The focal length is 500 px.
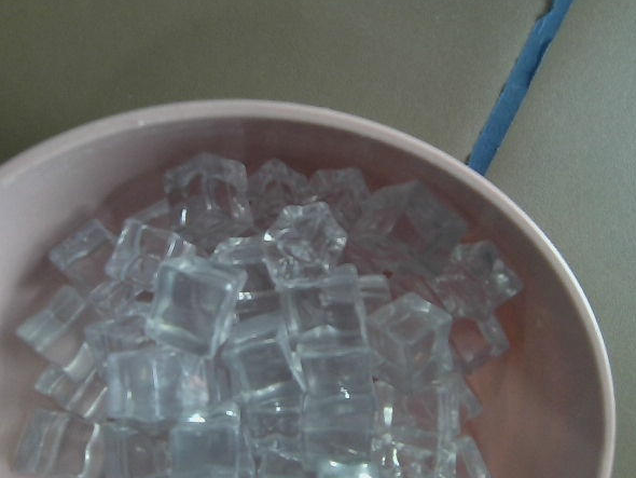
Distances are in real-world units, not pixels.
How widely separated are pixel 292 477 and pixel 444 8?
184 millimetres

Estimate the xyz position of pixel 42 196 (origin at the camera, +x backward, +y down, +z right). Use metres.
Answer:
(-0.130, -0.011, -0.072)

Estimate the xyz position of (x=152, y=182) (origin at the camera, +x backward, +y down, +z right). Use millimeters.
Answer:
(-165, -19, -55)

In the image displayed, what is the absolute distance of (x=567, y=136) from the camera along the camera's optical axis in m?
0.22

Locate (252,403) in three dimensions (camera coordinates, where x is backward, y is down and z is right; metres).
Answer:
(-0.163, 0.054, -0.021)

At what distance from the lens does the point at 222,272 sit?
0.492 feet

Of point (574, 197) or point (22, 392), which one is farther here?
point (574, 197)

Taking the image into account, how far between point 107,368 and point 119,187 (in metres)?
0.06

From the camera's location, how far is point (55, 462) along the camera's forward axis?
17.7cm

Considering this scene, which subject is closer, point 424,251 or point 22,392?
point 424,251

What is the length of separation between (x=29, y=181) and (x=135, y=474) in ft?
0.39

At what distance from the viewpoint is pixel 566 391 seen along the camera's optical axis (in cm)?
14.7

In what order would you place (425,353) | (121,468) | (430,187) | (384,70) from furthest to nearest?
(384,70) > (121,468) > (425,353) > (430,187)

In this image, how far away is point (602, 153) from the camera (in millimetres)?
219

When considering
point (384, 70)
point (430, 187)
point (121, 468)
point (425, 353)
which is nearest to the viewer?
point (430, 187)

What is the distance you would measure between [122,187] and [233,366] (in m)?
0.07

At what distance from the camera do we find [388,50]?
0.20 meters

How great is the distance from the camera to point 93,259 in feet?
0.56

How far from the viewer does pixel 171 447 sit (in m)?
0.15

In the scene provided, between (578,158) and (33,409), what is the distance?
24.2cm

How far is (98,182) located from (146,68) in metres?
0.07

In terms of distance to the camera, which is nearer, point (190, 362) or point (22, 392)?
point (190, 362)

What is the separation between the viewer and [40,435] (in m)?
0.18
